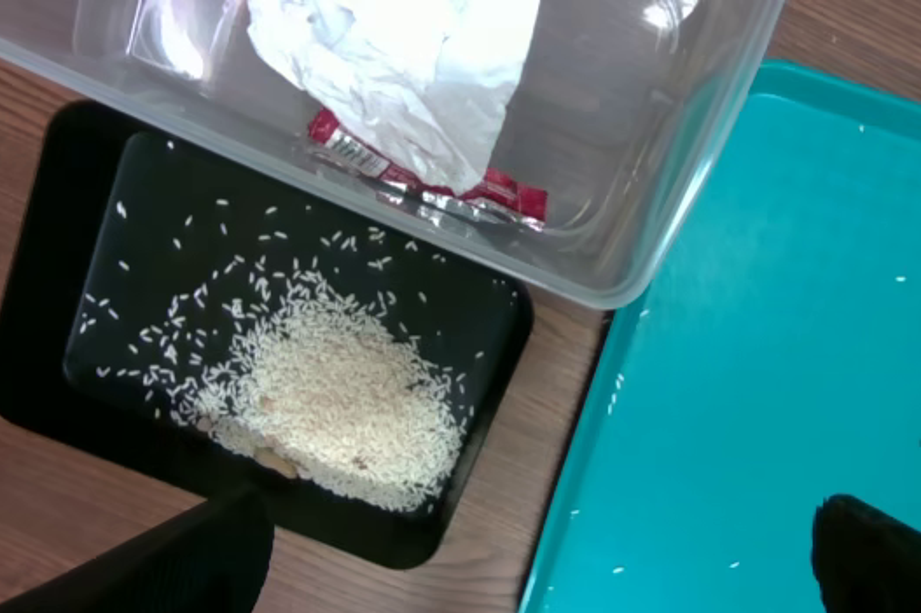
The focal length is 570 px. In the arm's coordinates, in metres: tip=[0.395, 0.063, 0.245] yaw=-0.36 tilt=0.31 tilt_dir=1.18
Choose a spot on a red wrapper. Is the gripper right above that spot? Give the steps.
Red wrapper: at (502, 201)
Going straight down, the gripper lands at: (540, 313)
Error right in the picture ≈ -0.020 m
Error up in the picture ≈ 0.063 m
Picture right, in the arm's axes = (cos(yaw), sin(yaw)) = (cos(-0.36), sin(-0.36)) = (0.936, -0.352)
Picture up, in the arm's axes = (-sin(yaw), cos(yaw)) = (0.352, 0.936)
Move = error right × picture right + error up × picture up = -0.020 × (0.936, -0.352) + 0.063 × (0.352, 0.936) = (0.003, 0.066) m
New position = tip + move = (0.395, 0.063) + (0.003, 0.066) = (0.398, 0.129) m
Length of the move = √(0.003² + 0.066²) = 0.066 m
Lined up (within 0.02 m)? 0.066 ≥ 0.02, so no
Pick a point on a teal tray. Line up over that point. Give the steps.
Teal tray: at (848, 346)
Going straight down, the gripper lands at: (540, 313)
Error right in the picture ≈ 0.185 m
Error up in the picture ≈ -0.018 m
Picture right, in the arm's axes = (cos(yaw), sin(yaw)) = (cos(-0.36), sin(-0.36)) = (0.936, -0.352)
Picture up, in the arm's axes = (-sin(yaw), cos(yaw)) = (0.352, 0.936)
Move = error right × picture right + error up × picture up = 0.185 × (0.936, -0.352) + (-0.018) × (0.352, 0.936) = (0.167, -0.082) m
New position = tip + move = (0.395, 0.063) + (0.167, -0.082) = (0.562, -0.019) m
Length of the move = √(0.167² + (-0.082)²) = 0.186 m
Lined up before the move (within 0.02 m)? 0.186 ≥ 0.02, so no
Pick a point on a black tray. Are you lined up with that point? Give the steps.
Black tray: at (83, 409)
Going straight down, the gripper lands at: (540, 313)
Error right in the picture ≈ -0.282 m
Error up in the picture ≈ -0.061 m
Picture right, in the arm's axes = (cos(yaw), sin(yaw)) = (cos(-0.36), sin(-0.36)) = (0.936, -0.352)
Picture up, in the arm's axes = (-sin(yaw), cos(yaw)) = (0.352, 0.936)
Move = error right × picture right + error up × picture up = -0.282 × (0.936, -0.352) + (-0.061) × (0.352, 0.936) = (-0.285, 0.042) m
New position = tip + move = (0.395, 0.063) + (-0.285, 0.042) = (0.110, 0.105) m
Length of the move = √((-0.285)² + 0.042²) = 0.288 m
Lined up (within 0.02 m)? 0.288 ≥ 0.02, so no
